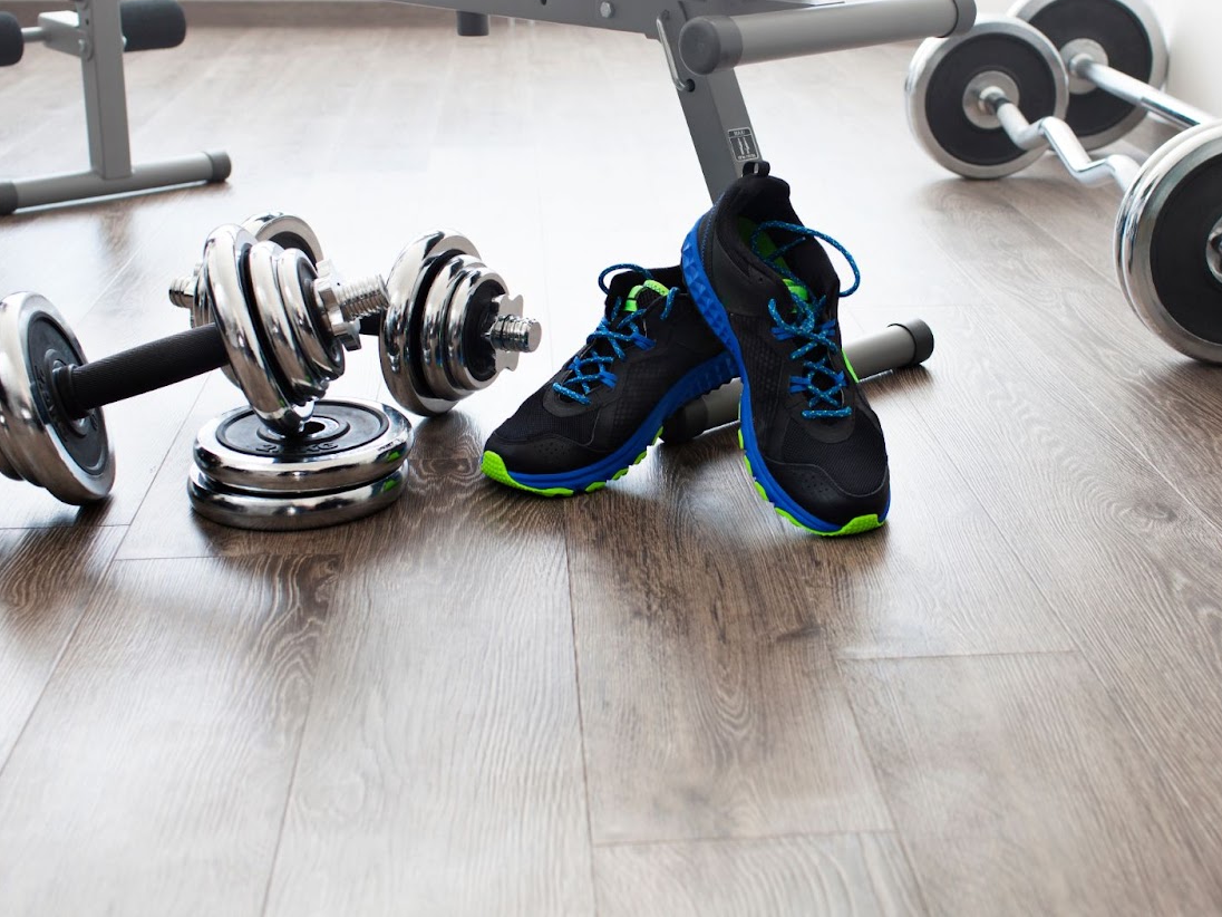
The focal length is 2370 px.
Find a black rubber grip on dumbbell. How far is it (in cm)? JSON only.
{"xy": [138, 369], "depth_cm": 170.3}
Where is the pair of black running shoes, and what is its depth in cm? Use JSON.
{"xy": [708, 345], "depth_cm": 183.7}
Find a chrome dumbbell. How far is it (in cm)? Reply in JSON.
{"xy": [67, 391], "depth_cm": 170.1}
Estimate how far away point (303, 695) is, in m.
1.51
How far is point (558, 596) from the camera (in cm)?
163.4
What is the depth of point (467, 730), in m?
1.48
